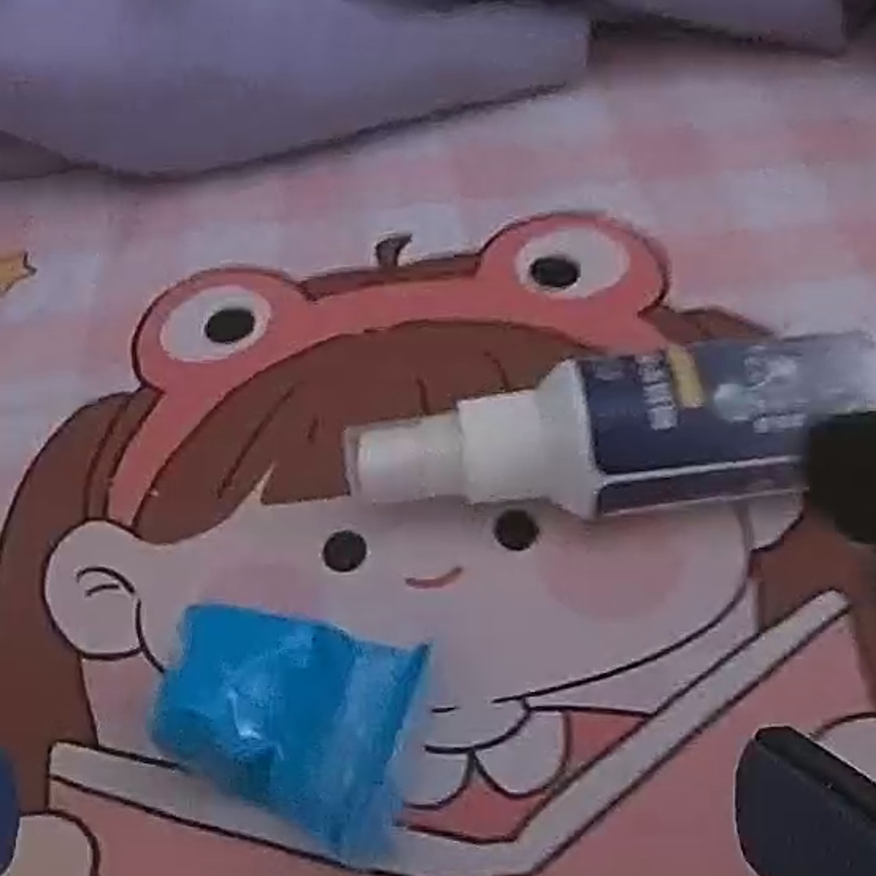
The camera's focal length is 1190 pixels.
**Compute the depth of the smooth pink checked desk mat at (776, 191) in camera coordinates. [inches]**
Close to 12.6 inches.

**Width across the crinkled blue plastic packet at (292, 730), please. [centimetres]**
roughly 4.6 centimetres

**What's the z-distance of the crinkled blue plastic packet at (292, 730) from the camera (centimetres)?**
20.6 centimetres.

